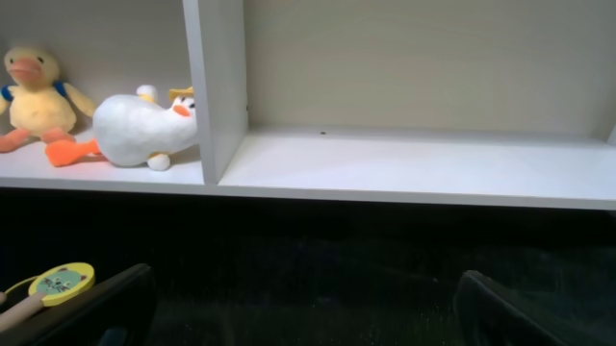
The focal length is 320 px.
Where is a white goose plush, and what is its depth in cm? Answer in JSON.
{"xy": [144, 131], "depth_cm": 32.1}
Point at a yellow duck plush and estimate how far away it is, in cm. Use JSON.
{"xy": [43, 118], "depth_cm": 37.9}
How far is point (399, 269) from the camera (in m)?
0.346
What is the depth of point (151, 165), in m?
0.335
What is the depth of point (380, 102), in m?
0.467
